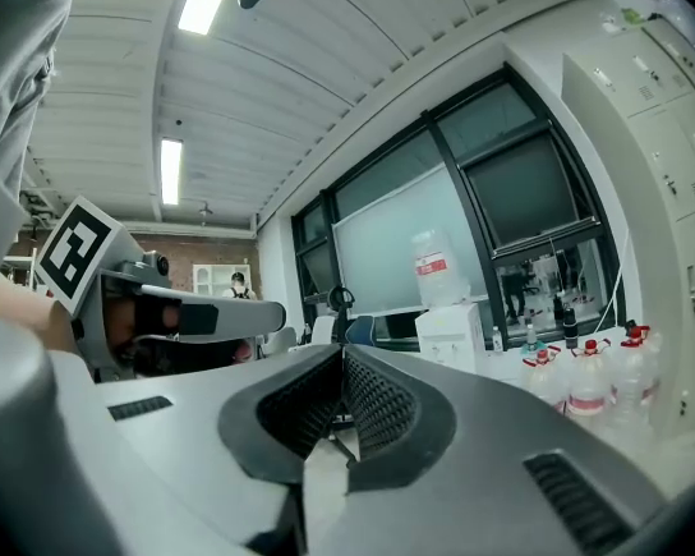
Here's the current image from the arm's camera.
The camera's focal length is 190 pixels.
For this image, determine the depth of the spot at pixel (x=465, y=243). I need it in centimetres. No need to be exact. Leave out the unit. 144
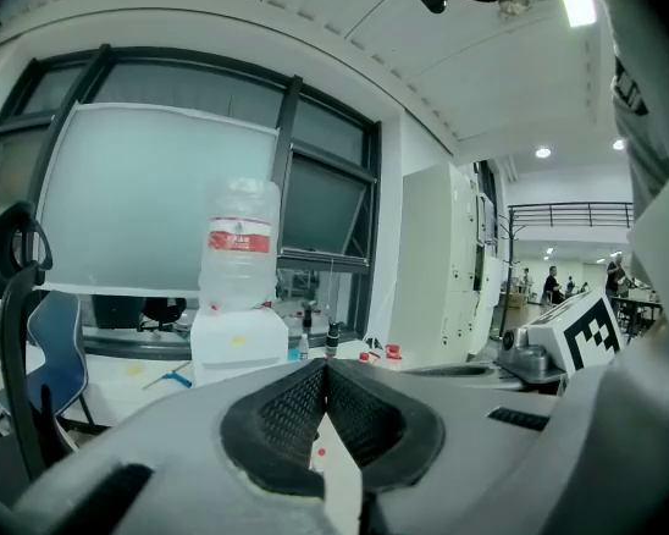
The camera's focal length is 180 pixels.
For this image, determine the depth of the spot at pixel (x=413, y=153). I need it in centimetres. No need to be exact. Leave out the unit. 153
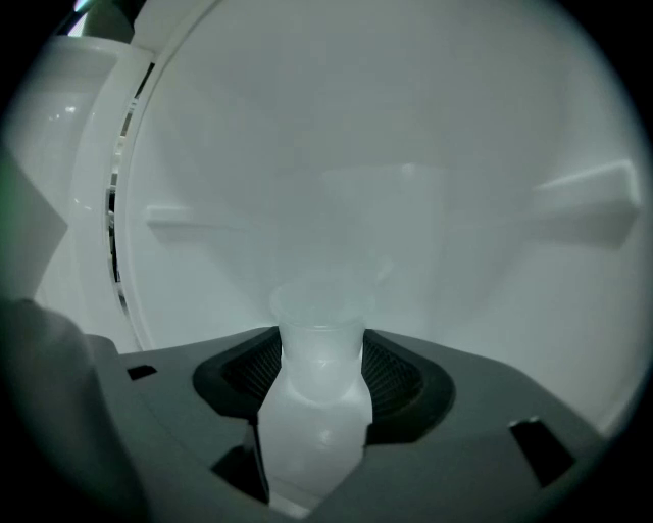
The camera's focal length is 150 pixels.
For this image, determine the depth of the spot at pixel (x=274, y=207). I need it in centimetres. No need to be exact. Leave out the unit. 15
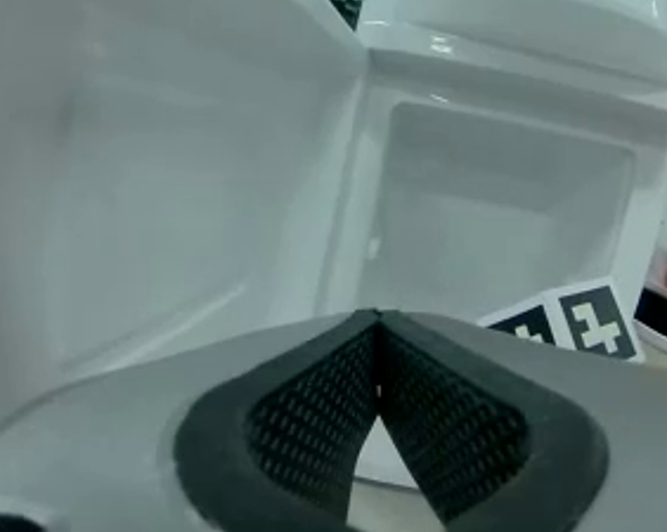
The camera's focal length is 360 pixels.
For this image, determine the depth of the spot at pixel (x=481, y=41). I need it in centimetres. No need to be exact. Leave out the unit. 20
